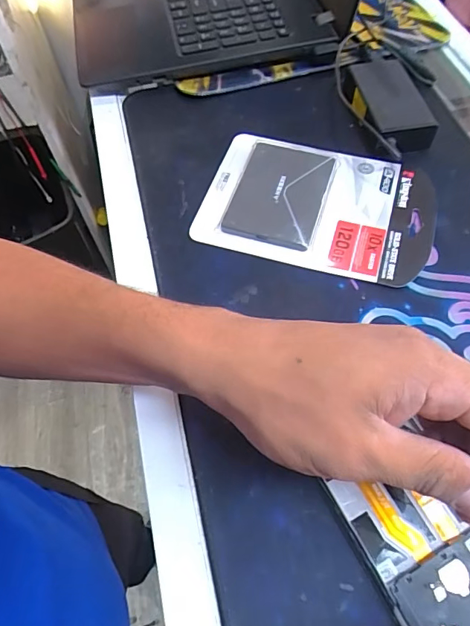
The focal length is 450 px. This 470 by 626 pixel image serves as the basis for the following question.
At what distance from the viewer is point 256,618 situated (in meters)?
0.227

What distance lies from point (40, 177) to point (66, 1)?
0.498 metres

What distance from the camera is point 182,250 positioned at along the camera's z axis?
13.60 inches

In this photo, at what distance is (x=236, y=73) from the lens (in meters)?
0.443

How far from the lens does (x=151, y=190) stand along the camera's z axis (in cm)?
37.9

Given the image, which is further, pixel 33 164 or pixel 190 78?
pixel 33 164

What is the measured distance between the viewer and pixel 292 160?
37.8 cm

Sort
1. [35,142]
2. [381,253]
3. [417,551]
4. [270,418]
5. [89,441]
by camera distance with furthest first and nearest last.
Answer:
[89,441] > [35,142] > [381,253] > [417,551] > [270,418]

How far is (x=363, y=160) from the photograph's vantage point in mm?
383

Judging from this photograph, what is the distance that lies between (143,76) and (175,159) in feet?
0.323

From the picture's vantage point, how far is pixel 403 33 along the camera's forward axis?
1.560 feet

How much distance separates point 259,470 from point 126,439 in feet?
3.917

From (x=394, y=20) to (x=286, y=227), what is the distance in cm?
32.1

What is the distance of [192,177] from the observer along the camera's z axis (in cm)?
38.2

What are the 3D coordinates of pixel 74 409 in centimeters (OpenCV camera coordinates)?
(-50.1, 30.2, 141.5)

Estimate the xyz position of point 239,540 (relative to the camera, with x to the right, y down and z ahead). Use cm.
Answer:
(0.3, 12.5, 24.5)

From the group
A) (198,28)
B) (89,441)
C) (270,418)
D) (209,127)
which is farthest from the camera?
(89,441)

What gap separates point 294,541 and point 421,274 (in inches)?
7.82

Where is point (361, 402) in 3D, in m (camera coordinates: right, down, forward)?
(0.049, 0.034, 0.170)

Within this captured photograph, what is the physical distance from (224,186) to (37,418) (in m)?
1.263

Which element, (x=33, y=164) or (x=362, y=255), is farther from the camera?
(x=33, y=164)

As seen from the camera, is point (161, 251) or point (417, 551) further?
point (161, 251)

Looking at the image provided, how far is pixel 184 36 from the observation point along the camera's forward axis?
45.2 cm
